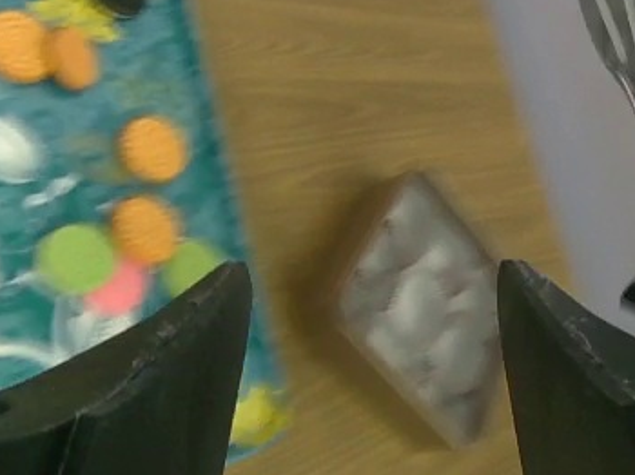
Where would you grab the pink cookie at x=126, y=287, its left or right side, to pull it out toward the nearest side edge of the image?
left
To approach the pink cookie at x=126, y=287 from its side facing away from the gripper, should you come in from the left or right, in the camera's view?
left
